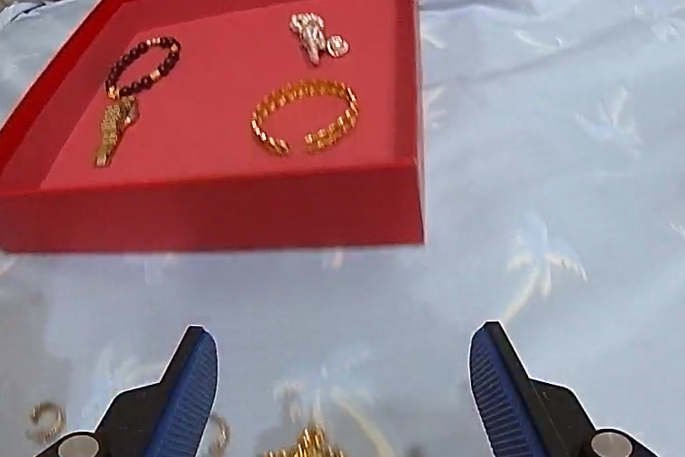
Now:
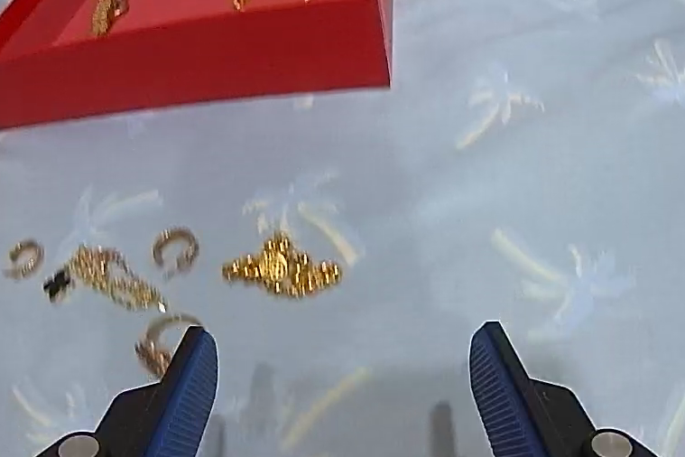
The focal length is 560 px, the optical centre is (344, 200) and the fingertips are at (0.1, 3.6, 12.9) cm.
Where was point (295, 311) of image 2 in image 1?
out of view
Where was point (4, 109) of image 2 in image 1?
[12, 237]
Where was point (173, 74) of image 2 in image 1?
[193, 225]
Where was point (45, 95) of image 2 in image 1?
[55, 230]
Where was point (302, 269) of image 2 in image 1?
out of view
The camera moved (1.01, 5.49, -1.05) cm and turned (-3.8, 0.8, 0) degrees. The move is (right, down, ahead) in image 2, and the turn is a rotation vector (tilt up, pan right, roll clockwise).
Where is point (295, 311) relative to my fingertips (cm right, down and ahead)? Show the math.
Same point in image 1: out of view, so can't triangulate
Depth ≈ 18.0 cm
Right of the camera = (x - centre x) * depth / focal length = (295 - 344) * 18.0 / 560 = -1.6 cm
Down from the camera = (y - centre y) * depth / focal length = (311 - 200) * 18.0 / 560 = 3.6 cm
Offset = (right, down, depth) - fingertips = (-1.6, 3.6, 18.0) - (0.1, 3.6, 12.9) = (-1.7, 0.0, 5.1) cm
If I closed now, would that point be between the fingertips? no
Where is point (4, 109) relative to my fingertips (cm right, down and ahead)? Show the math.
Same point in image 1: (12, 237)
Lens distortion: too large to triangulate
Depth ≈ 27.7 cm
Right of the camera ≈ -19.6 cm
Down from the camera ≈ -5.3 cm
Offset = (right, down, depth) - fingertips = (-19.6, -5.3, 27.7) - (0.1, 3.6, 12.9) = (-19.7, -8.9, 14.8) cm
If I closed now, would that point be between the fingertips? no
